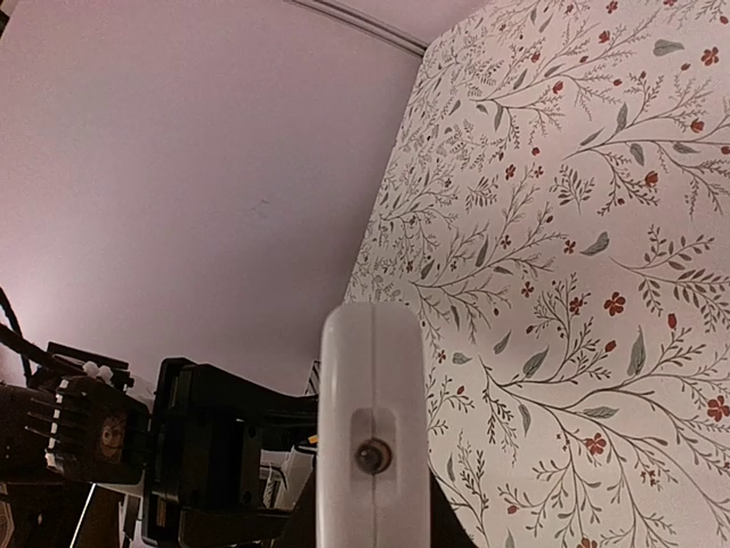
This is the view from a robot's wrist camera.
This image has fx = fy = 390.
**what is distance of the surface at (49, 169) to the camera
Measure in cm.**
57.9

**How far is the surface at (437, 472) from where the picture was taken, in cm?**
35.3

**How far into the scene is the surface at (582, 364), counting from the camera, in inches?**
9.6

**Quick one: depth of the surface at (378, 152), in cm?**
78.9

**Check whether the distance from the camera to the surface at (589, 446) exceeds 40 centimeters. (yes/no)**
No.

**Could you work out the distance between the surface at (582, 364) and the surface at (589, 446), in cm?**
5.9

